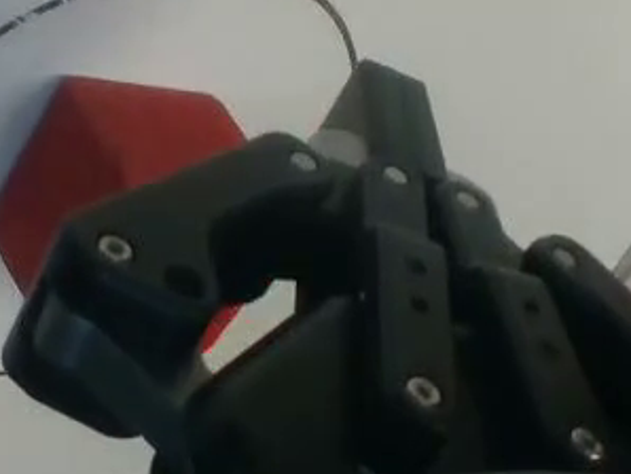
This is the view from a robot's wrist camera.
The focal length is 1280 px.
Q: Identify the one closer to the camera: the spot at pixel 627,259 or the cube near 89,172.
A: Should be the cube near 89,172.
Q: I'd like the distance from the camera to the spot at pixel 604,322.
A: Looks like 17.7 cm.
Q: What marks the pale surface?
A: Thin dark lines, one of them curved
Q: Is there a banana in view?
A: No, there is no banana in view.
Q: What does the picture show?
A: A black robotic hand with jointed fingers is in front of a red, flat-sided block on a pale surface with thin dark lines.
